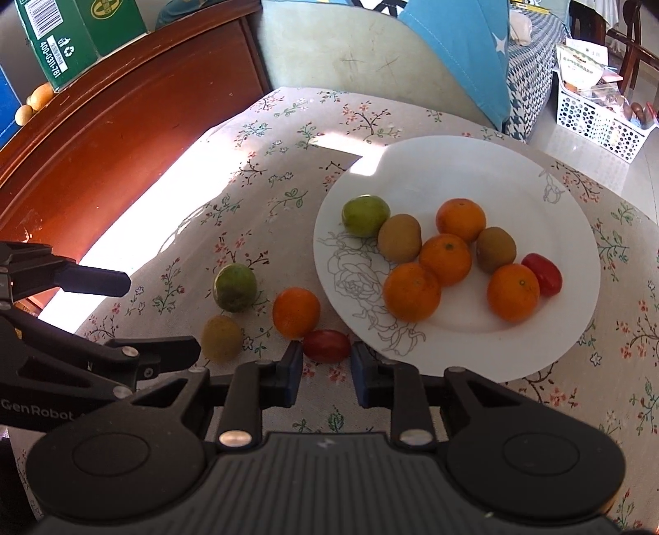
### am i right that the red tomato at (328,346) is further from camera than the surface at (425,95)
No

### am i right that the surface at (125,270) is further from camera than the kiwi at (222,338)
Yes

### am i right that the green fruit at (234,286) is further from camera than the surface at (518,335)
Yes

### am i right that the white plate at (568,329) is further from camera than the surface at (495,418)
Yes

